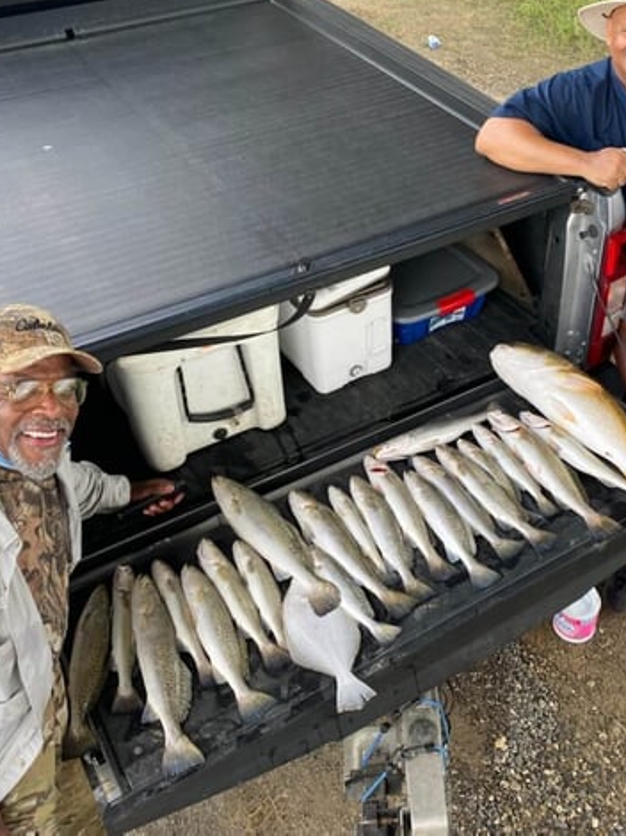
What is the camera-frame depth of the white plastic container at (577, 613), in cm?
361.3
